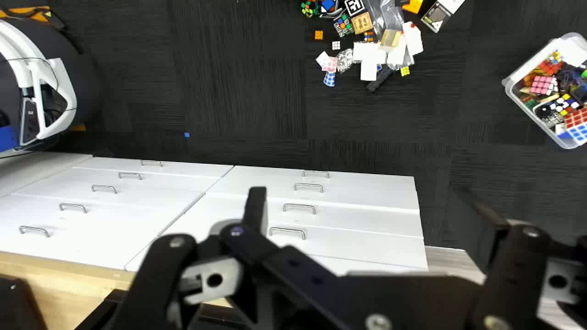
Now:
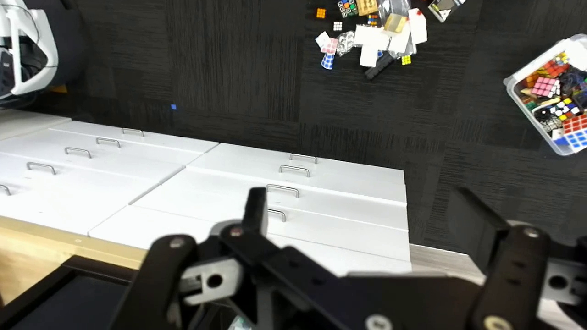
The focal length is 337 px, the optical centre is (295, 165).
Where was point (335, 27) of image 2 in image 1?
[334, 47]
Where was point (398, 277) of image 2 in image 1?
on the gripper
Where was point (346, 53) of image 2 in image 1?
[347, 69]
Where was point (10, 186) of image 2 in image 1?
[48, 228]
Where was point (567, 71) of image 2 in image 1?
[562, 68]
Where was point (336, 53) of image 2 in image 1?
[337, 70]
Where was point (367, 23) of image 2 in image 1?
[363, 40]
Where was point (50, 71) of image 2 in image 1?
[70, 113]
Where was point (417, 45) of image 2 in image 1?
[414, 56]
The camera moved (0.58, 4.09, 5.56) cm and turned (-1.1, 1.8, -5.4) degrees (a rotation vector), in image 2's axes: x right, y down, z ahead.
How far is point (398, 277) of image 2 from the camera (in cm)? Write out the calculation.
Same point in image 1: it moves with the camera, so can't triangulate
Estimated depth ≈ 9.7 cm
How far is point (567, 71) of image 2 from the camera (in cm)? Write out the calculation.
Same point in image 1: (562, 68)
Lens distortion: small
With the camera's turn undone = (562, 68) rotated by (1.1, -1.8, 5.4) degrees = (554, 88)
Parallax in y = 88 - 71 = 17 px
Pixels from centre = 88 - 165 = -77 px
Depth = (focal length * move down - pixels from centre * move ahead) / parallax = (337 * 4.09 - (-77) * 5.56) / 17 = (1378.33 - (-428.12)) / 17 = 1806.45 / 17 = 106.3 cm
